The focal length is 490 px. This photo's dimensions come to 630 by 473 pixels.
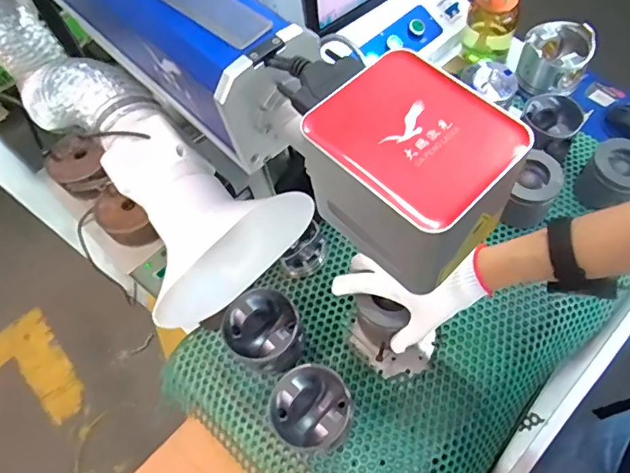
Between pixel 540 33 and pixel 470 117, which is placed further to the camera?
pixel 540 33

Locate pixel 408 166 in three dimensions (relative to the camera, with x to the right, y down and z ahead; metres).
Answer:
(0.057, -0.042, 0.291)

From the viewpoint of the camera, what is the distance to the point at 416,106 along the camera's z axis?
30.4 cm

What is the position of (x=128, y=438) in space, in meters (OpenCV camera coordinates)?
(-0.515, 0.567, 1.461)

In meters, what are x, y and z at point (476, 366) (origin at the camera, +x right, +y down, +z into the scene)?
(0.210, 0.167, 0.611)

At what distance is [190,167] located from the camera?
1.687ft

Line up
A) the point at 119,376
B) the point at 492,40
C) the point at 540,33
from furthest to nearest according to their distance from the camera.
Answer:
the point at 119,376, the point at 492,40, the point at 540,33

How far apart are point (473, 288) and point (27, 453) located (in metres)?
1.41

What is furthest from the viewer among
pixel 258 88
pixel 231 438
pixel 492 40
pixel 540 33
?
pixel 492 40

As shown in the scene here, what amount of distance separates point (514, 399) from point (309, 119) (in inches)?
19.47

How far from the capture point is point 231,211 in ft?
1.58

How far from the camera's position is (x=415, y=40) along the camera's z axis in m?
0.90

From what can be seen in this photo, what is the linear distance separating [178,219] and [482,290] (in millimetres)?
316

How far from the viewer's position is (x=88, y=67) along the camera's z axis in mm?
582

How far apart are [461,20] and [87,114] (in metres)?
0.68

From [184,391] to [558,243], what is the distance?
1.644 ft

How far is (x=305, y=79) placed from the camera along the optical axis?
346mm

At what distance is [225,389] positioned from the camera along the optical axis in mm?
644

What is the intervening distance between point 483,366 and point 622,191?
0.32 metres

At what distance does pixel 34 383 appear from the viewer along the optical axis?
5.029ft

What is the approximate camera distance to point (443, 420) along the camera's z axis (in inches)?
23.07
